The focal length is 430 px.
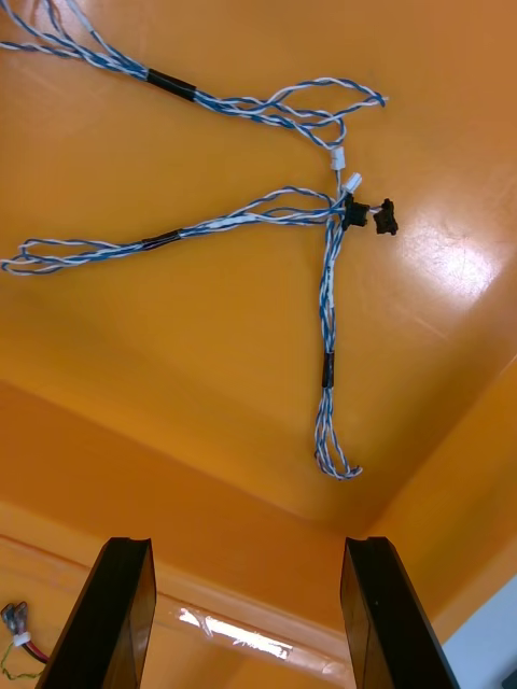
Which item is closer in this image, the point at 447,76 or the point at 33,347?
the point at 447,76

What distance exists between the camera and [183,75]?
0.558 ft

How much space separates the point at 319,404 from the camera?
0.743 feet

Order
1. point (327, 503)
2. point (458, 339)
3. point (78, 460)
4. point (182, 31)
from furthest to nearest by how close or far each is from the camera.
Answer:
point (327, 503) → point (458, 339) → point (78, 460) → point (182, 31)

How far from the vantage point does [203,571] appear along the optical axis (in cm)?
18.6

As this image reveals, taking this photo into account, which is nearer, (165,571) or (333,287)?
(165,571)

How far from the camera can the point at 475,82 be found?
0.587 ft

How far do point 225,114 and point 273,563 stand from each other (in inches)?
8.26

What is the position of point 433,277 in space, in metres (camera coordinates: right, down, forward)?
(0.090, -0.033, 0.208)

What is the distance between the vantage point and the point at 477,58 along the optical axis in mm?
176

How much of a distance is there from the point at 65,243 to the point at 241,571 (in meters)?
0.17

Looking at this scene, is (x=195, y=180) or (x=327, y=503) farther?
(x=327, y=503)

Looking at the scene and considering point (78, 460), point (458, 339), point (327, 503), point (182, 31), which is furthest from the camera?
point (327, 503)

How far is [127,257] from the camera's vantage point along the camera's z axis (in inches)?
7.65

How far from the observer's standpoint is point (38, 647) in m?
0.27

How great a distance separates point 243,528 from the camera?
221mm

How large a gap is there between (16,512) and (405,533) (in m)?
0.20

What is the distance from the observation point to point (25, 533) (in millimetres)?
166

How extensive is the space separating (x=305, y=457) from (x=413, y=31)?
0.676ft

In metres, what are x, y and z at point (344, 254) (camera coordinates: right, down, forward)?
(0.045, -0.042, 0.201)

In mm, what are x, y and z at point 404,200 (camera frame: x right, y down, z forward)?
(71, -66, 194)

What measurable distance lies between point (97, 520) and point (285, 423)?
0.10 metres

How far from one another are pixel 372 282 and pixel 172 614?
17.8 centimetres
